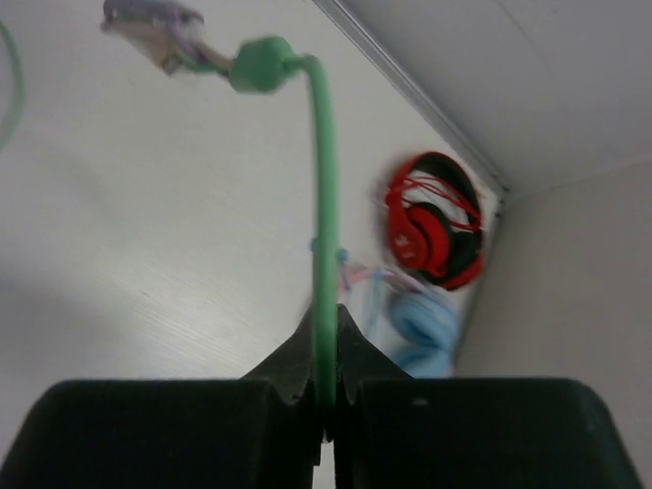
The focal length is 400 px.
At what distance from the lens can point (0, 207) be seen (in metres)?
0.331

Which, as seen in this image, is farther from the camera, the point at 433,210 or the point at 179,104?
the point at 433,210

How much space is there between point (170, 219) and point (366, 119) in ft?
0.973

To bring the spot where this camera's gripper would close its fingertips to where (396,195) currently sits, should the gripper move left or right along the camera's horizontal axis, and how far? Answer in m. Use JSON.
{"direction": "right", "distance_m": 0.086}

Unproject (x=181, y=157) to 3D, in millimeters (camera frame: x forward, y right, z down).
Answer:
(414, -155, -93)

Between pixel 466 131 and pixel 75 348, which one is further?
pixel 466 131

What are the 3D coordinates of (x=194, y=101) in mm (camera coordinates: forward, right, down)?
(426, -146, -156)

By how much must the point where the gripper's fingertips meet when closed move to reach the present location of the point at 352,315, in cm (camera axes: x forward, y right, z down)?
(35.7, 3.0, 6.3)

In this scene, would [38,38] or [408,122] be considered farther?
[408,122]

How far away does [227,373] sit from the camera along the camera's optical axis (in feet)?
1.372

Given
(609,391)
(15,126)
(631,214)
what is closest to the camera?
(15,126)

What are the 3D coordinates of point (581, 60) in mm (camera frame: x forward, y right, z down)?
(513, 324, -242)

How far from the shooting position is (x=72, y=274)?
1.160ft

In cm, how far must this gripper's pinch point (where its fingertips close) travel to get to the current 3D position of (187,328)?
29.5

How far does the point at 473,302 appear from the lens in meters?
0.674

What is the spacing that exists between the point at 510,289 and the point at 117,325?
0.570 m

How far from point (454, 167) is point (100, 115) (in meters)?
0.451

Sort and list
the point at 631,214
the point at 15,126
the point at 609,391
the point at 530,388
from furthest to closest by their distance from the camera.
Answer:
the point at 631,214
the point at 609,391
the point at 15,126
the point at 530,388

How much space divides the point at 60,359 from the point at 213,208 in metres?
0.195

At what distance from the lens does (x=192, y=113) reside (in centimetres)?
42.4

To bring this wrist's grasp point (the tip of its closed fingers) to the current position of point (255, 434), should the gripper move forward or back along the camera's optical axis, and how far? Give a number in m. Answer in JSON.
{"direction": "back", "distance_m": 0.116}

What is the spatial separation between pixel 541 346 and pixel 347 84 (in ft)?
1.485

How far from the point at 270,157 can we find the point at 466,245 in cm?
27.3

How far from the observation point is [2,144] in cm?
33.6

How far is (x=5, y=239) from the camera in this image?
1.086 feet

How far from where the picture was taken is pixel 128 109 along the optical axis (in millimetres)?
391

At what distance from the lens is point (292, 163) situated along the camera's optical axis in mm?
484
